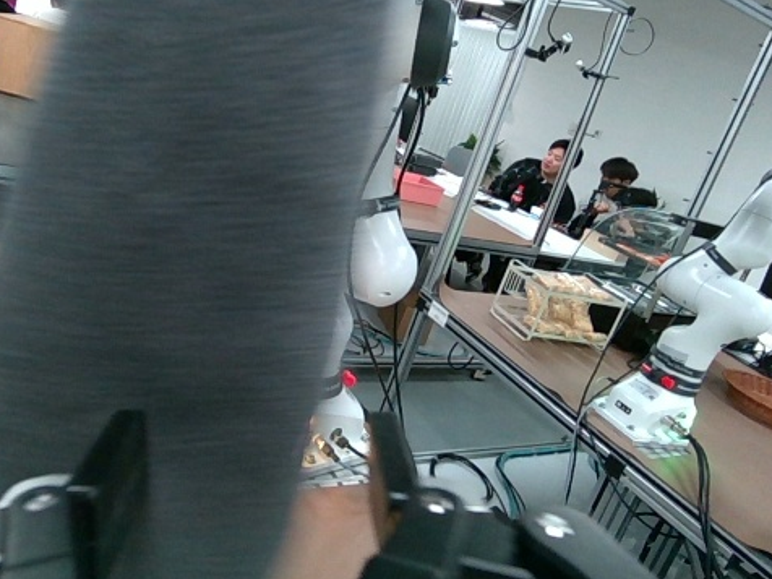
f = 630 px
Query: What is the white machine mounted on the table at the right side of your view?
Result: A robot arm
Query: Move the end effector until it points at the point at pixel 193,130 — how far in each direction, sideways and vertical? Give it in millimetres. Tell me briefly.
Result: Slide 14 millimetres to the left and 80 millimetres up.
Query: What is the depth value of the point at pixel 193,130? Give it in millimetres. Tell me briefly.
Result: 148 millimetres.
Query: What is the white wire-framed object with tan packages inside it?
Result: It is a rack or basket holding the packages.
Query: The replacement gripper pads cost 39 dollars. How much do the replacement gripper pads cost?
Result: The replacement gripper pads cost 39 dollars.
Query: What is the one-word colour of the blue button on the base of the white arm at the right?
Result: Red
